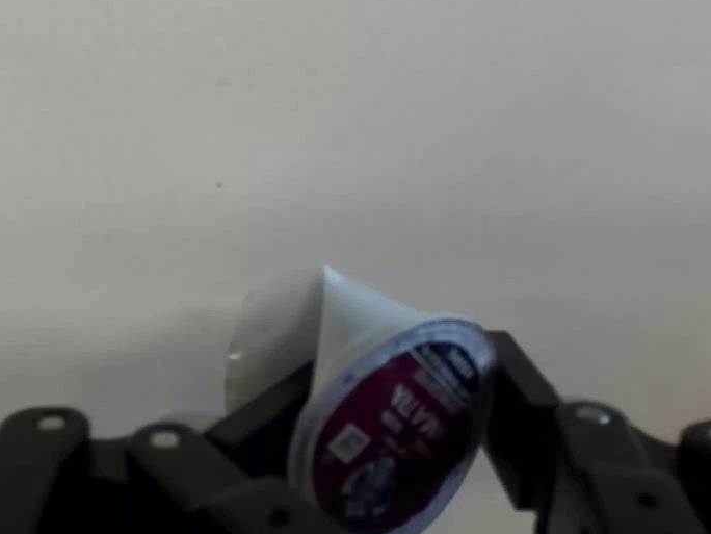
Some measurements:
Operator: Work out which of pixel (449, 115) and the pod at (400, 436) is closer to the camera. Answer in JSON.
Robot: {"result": "pod at (400, 436)"}
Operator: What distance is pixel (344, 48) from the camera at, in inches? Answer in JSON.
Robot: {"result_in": 7.7}
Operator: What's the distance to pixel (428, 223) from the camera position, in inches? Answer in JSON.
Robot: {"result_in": 8.8}
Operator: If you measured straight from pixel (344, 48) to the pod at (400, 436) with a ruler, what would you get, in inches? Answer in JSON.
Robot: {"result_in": 4.0}
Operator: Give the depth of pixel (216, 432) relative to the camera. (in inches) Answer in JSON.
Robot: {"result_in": 4.9}
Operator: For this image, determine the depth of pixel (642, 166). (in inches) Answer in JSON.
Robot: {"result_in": 9.3}
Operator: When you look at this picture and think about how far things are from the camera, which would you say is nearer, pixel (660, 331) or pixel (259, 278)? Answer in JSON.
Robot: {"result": "pixel (259, 278)"}
